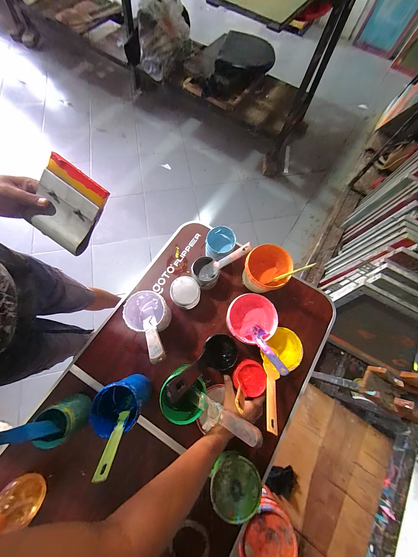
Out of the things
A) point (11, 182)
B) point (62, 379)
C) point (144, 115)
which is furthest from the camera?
point (144, 115)

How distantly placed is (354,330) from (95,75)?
274.9cm

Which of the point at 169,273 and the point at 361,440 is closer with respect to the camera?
the point at 169,273

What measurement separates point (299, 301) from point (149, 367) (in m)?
0.499

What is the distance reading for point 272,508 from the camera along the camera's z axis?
0.752m

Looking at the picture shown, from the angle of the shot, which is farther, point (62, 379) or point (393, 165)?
point (393, 165)

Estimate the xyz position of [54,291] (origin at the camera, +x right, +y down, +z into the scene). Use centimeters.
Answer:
(-45.7, 3.9, 57.1)

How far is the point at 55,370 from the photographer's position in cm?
110.3

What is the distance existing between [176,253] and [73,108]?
7.530ft

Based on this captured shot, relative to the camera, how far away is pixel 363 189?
1417 millimetres

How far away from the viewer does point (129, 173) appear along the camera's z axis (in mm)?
1625

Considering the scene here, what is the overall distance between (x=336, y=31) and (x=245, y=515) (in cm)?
210.8

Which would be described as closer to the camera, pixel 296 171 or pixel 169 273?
pixel 169 273

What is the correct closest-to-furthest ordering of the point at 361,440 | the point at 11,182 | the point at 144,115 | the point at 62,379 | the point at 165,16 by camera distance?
the point at 11,182, the point at 62,379, the point at 361,440, the point at 165,16, the point at 144,115

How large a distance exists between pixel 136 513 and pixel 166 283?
1.573 feet

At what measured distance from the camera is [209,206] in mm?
1582

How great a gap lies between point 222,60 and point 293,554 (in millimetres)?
2728

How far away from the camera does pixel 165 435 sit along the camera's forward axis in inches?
19.71

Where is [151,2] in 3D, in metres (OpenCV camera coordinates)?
(-0.369, -1.765, 1.232)

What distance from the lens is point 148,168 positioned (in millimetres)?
1621

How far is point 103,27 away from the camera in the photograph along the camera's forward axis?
156.4cm

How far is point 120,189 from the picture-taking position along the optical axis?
158.7 centimetres

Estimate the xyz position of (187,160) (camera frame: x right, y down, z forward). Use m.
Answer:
(-0.189, -1.025, 1.675)
